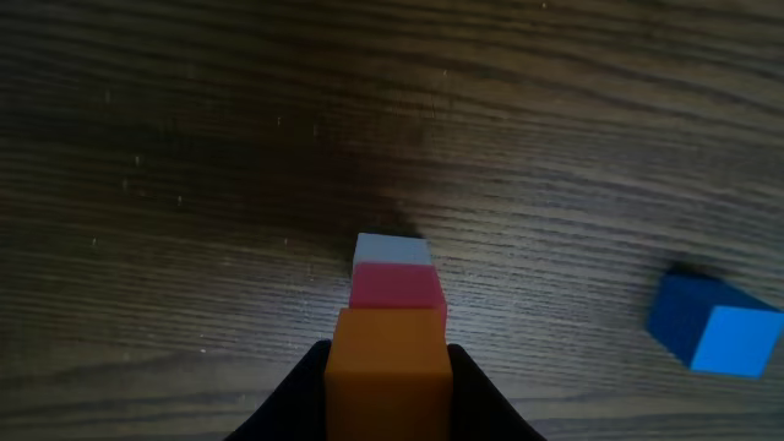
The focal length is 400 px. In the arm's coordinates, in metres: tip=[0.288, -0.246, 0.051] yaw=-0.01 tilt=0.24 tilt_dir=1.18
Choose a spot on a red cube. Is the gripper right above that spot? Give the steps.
Red cube: at (398, 284)
Going straight down, the gripper lands at: (384, 368)
Offset right in the picture ≈ 0.005 m
Offset up in the picture ≈ 0.012 m
Picture right, in the arm's axes = (cos(yaw), sin(yaw)) = (cos(-0.01), sin(-0.01)) = (1.000, -0.010)
Picture up, in the arm's axes = (-sin(yaw), cos(yaw)) = (0.010, 1.000)
Move = offset right × picture right + offset up × picture up = 0.005 × (1.000, -0.010) + 0.012 × (0.010, 1.000) = (0.005, 0.012) m
Goal = tip + move = (0.288, -0.246) + (0.005, 0.012) = (0.293, -0.234) m
Distance to move = √(0.005² + 0.012²) = 0.013 m
Lined up (within 0.02 m)? 0.013 < 0.02, so yes
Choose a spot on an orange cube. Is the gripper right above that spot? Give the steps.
Orange cube: at (388, 357)
Going straight down, the gripper lands at: (384, 368)
Offset right in the picture ≈ 0.001 m
Offset up in the picture ≈ 0.010 m
Picture right, in the arm's axes = (cos(yaw), sin(yaw)) = (cos(-0.01), sin(-0.01)) = (1.000, -0.010)
Picture up, in the arm's axes = (-sin(yaw), cos(yaw)) = (0.010, 1.000)
Move = offset right × picture right + offset up × picture up = 0.001 × (1.000, -0.010) + 0.010 × (0.010, 1.000) = (0.001, 0.010) m
Goal = tip + move = (0.288, -0.246) + (0.001, 0.010) = (0.289, -0.236) m
Distance to move = √(0.001² + 0.010²) = 0.010 m
Lined up (within 0.02 m)? 0.010 < 0.02, so yes
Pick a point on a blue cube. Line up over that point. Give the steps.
Blue cube: at (717, 324)
Going straight down, the gripper lands at: (384, 368)
Offset right in the picture ≈ 0.115 m
Offset up in the picture ≈ -0.009 m, ignoring height (the point only appears above the landing spot because of the viewpoint)
Picture right, in the arm's axes = (cos(yaw), sin(yaw)) = (cos(-0.01), sin(-0.01)) = (1.000, -0.010)
Picture up, in the arm's axes = (-sin(yaw), cos(yaw)) = (0.010, 1.000)
Move = offset right × picture right + offset up × picture up = 0.115 × (1.000, -0.010) + (-0.009) × (0.010, 1.000) = (0.115, -0.010) m
Goal = tip + move = (0.288, -0.246) + (0.115, -0.010) = (0.403, -0.256) m
Distance to move = √(0.115² + (-0.010)²) = 0.115 m
Lined up to begin with (within 0.02 m)? 0.115 ≥ 0.02, so no
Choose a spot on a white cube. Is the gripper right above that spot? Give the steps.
White cube: at (392, 249)
Going straight down, the gripper lands at: (384, 368)
Offset right in the picture ≈ 0.005 m
Offset up in the picture ≈ 0.014 m
Picture right, in the arm's axes = (cos(yaw), sin(yaw)) = (cos(-0.01), sin(-0.01)) = (1.000, -0.010)
Picture up, in the arm's axes = (-sin(yaw), cos(yaw)) = (0.010, 1.000)
Move = offset right × picture right + offset up × picture up = 0.005 × (1.000, -0.010) + 0.014 × (0.010, 1.000) = (0.005, 0.014) m
Goal = tip + move = (0.288, -0.246) + (0.005, 0.014) = (0.293, -0.232) m
Distance to move = √(0.005² + 0.014²) = 0.015 m
Lined up (within 0.02 m)? 0.015 < 0.02, so yes
